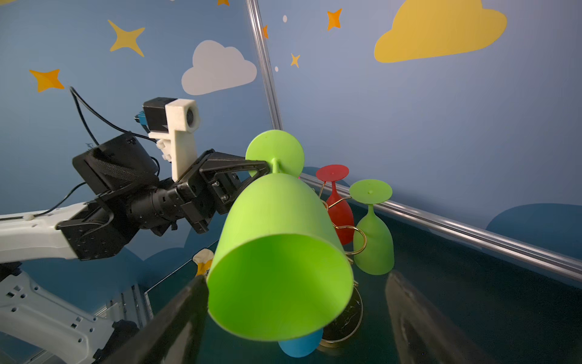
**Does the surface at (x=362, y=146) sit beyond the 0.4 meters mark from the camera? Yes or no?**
yes

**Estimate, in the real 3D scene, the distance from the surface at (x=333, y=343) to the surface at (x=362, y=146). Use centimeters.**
About 52.5 centimeters, straight-line.

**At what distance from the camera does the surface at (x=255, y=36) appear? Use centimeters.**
It's roughly 83.0 centimeters from the lens.

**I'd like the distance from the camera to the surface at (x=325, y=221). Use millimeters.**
Looks like 124 millimeters.

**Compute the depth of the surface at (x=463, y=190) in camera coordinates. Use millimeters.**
546 millimeters or so.

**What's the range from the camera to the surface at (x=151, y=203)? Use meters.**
Around 0.270 meters.

